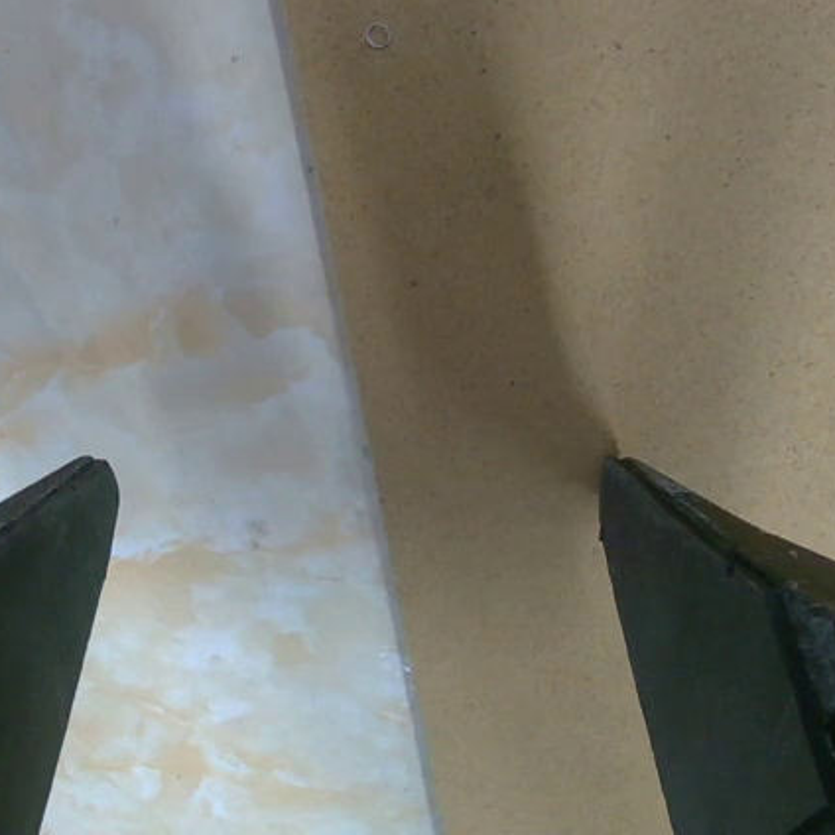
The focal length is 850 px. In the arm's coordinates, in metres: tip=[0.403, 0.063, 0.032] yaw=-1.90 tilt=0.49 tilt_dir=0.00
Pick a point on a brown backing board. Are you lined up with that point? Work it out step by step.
Brown backing board: at (743, 144)
Spot straight below the gripper: (364, 445)
Offset right in the picture ~ 0.056 m
Offset up in the picture ~ 0.057 m
Picture right, in the arm's axes = (cos(yaw), sin(yaw)) = (cos(-1.90), sin(-1.90)) = (-0.323, -0.946)
Picture up, in the arm's axes = (-sin(yaw), cos(yaw)) = (0.946, -0.323)
Move = offset right * picture right + offset up * picture up = 0.056 * (-0.323, -0.946) + 0.057 * (0.946, -0.323) = (0.036, -0.071) m
New position = tip + move = (0.403, 0.063) + (0.036, -0.071) = (0.439, -0.008) m
Length of the move = sqrt(0.036**2 + (-0.071)**2) = 0.080 m
Lined up (within 0.02 m)? 0.080 >= 0.02, so no
